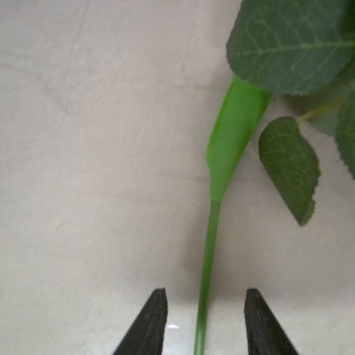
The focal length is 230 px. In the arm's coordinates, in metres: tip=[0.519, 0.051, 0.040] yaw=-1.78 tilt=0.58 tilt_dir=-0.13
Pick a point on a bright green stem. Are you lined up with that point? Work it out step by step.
Bright green stem: pixel (209, 249)
Going straight down, the gripper lands at: (205, 289)
Error right in the picture ≈ 0.001 m
Error up in the picture ≈ 0.018 m
Picture right, in the arm's axes = (cos(yaw), sin(yaw)) = (cos(-1.78), sin(-1.78)) = (-0.208, -0.978)
Picture up, in the arm's axes = (-sin(yaw), cos(yaw)) = (0.978, -0.208)
Move = error right · picture right + error up · picture up = 0.001 · (-0.208, -0.978) + 0.018 · (0.978, -0.208) = (0.017, -0.005) m
Target = tip + move = (0.519, 0.051) + (0.017, -0.005) = (0.536, 0.046) m
Distance to move = √(0.017² + (-0.005)²) = 0.018 m
Lined up (within 0.02 m)? 0.018 < 0.02, so yes
